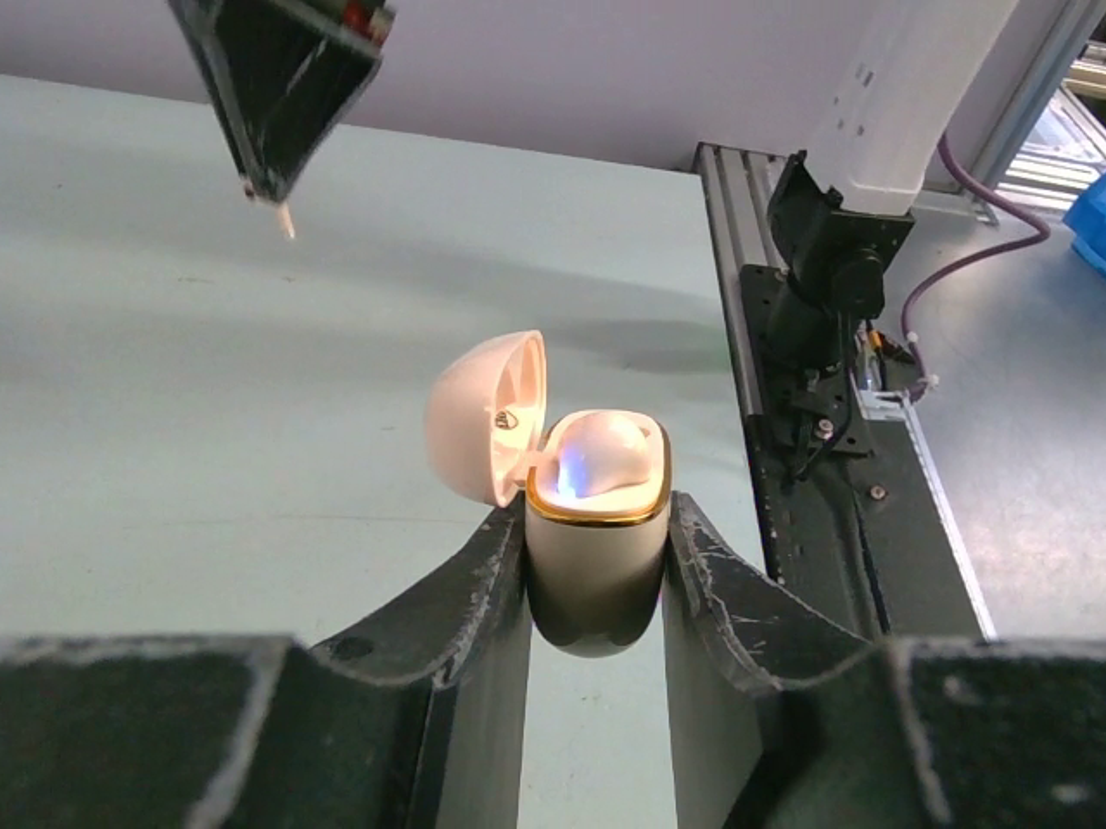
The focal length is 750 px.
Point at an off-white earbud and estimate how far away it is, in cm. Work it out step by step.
Location: (603, 456)
Opposite edges: (560, 463), (647, 441)
Size in pixels = √((647 − 560)² + (463 − 441)²) = 90 px
True size ≈ 1.4 cm
Depth = focal length × true size / size in pixels = 750 × 1.4 / 90 = 11.7 cm
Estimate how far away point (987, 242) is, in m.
0.738
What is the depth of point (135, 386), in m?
0.452
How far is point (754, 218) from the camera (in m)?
0.696
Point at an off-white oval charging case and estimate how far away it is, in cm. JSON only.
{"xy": [593, 536], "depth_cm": 10.8}
